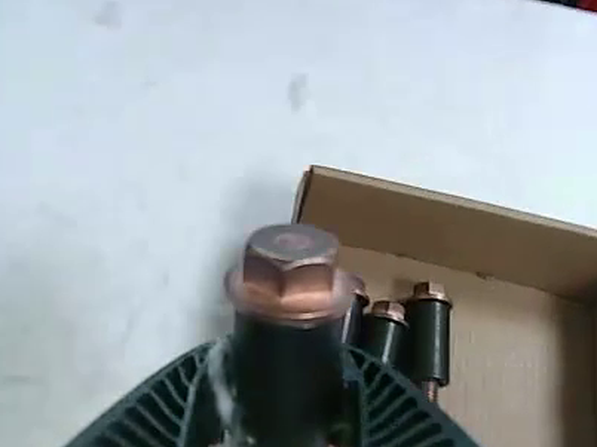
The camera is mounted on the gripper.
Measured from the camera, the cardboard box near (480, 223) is 12 in away.
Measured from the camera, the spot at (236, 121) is 14 in away.
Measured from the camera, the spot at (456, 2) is 17 in away.
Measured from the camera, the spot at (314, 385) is 5 in away.
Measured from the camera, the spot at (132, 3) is 15 in away.
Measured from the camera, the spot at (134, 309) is 11 in away.
